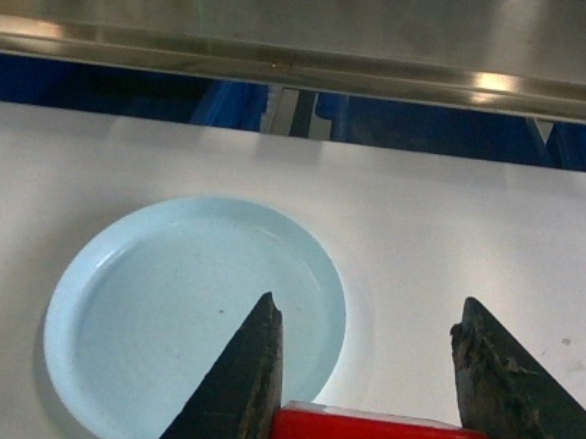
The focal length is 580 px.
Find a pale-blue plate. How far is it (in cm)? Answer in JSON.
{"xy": [157, 292], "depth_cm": 37.9}
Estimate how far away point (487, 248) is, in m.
0.437
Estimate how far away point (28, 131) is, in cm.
48.3
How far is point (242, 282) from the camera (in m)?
0.390
